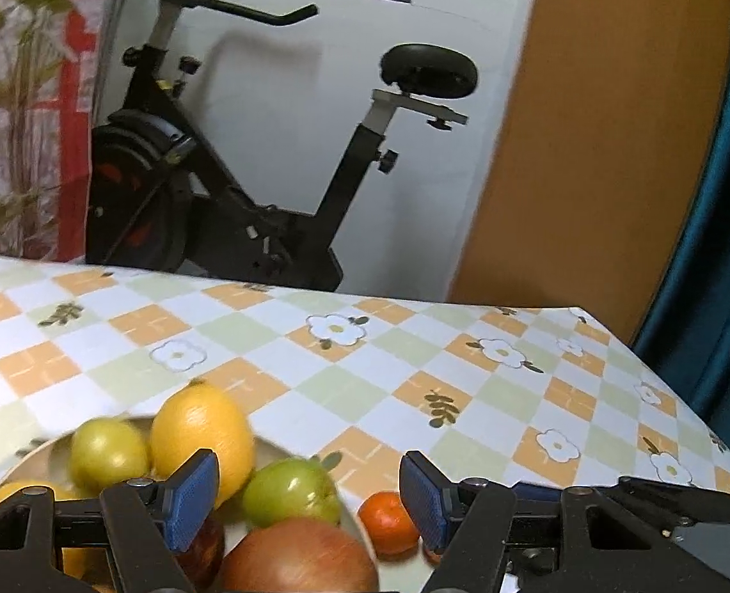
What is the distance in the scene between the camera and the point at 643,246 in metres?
0.644

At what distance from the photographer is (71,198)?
3.175 ft

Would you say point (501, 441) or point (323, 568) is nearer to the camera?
point (323, 568)

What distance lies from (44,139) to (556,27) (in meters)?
0.985

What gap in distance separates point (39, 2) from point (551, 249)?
1047 millimetres

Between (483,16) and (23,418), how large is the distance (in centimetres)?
129.4

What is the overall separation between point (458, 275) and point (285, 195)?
2.532ft

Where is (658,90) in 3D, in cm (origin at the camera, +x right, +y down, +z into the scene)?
(43.1, -30.7, 55.4)

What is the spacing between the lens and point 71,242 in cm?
101.9

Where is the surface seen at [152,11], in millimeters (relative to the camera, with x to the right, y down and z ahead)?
(-625, -919, 1203)

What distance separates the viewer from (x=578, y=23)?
1.799ft

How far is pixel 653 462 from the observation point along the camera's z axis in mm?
377

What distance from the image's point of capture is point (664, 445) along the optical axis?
1.345 feet

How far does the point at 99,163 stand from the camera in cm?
108.1

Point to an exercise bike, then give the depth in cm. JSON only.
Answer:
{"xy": [298, 237], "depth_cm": 111.8}

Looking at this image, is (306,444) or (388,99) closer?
(306,444)

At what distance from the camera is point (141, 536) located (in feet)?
0.229
